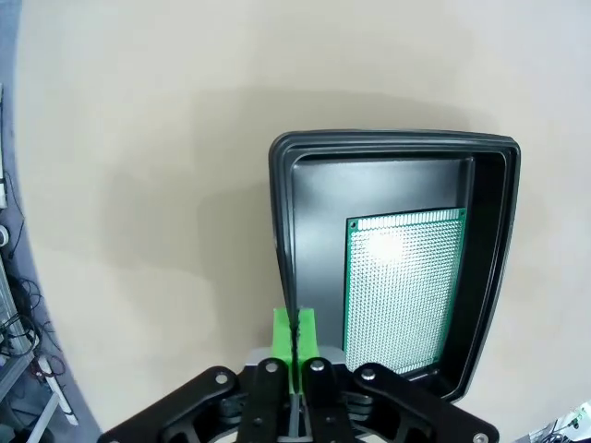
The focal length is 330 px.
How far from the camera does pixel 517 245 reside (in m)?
0.203

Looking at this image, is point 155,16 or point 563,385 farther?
point 563,385

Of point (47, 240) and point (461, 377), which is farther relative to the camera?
point (461, 377)

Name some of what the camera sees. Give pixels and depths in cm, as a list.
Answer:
- BCB (402, 278): 17.3 cm

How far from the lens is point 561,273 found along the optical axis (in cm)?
21.9

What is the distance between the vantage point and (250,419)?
0.260ft

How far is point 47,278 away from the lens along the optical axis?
0.175m

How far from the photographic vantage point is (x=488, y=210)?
0.158m

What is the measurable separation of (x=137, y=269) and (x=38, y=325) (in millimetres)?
1488

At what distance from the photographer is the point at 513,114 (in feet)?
0.569

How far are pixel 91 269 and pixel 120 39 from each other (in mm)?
135

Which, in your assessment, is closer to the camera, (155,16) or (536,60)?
(155,16)

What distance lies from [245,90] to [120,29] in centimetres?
7.9

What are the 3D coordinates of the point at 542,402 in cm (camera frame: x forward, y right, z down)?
(28.3, 30.0, 21.5)

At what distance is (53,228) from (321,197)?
0.530ft

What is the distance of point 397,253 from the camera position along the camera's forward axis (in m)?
0.168

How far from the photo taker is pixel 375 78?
16.1 cm

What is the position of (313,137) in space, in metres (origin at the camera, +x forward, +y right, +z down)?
(0.114, 0.006, -0.031)
